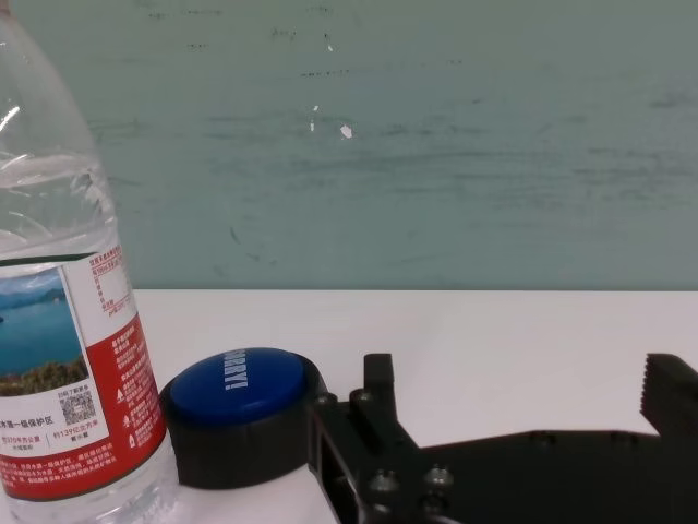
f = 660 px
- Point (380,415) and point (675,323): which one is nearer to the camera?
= point (380,415)
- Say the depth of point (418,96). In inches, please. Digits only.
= 18.3
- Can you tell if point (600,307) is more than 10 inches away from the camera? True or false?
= true
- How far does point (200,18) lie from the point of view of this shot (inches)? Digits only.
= 19.2
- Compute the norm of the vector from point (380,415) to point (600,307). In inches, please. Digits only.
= 13.6
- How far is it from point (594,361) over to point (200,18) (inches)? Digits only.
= 14.3
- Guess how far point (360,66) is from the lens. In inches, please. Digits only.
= 18.4
